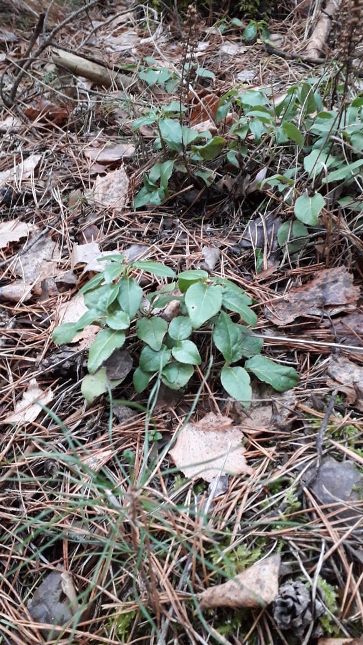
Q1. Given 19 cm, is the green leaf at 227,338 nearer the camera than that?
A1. No

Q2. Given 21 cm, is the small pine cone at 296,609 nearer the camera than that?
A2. No

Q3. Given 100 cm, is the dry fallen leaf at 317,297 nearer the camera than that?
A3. Yes

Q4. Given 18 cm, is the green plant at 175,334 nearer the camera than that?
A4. No

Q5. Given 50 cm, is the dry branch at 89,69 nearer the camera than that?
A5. No

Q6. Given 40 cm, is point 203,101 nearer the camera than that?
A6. No

